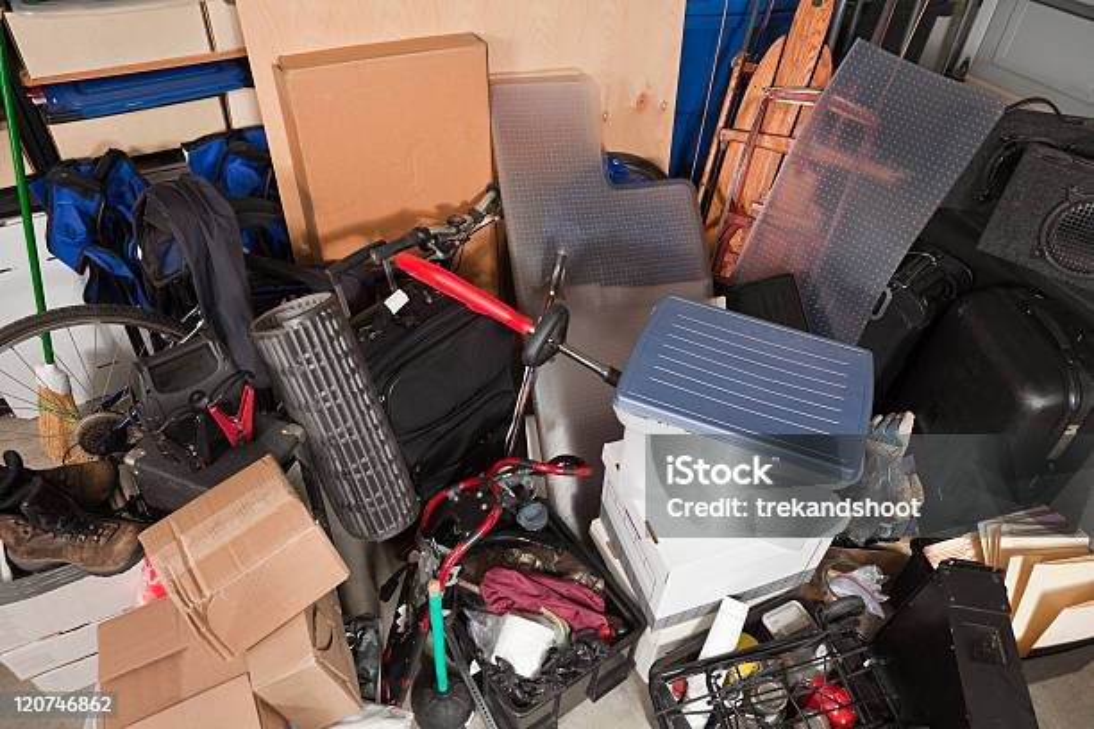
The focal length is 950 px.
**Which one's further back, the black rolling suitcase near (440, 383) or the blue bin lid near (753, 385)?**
The black rolling suitcase.

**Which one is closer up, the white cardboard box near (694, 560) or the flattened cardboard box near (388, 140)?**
The white cardboard box.

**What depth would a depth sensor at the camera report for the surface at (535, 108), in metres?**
2.42 metres.

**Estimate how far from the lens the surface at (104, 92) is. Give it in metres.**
2.27 metres.

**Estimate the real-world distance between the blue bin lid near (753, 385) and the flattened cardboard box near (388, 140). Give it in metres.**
1.15 metres.

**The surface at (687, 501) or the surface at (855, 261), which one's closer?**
The surface at (687, 501).

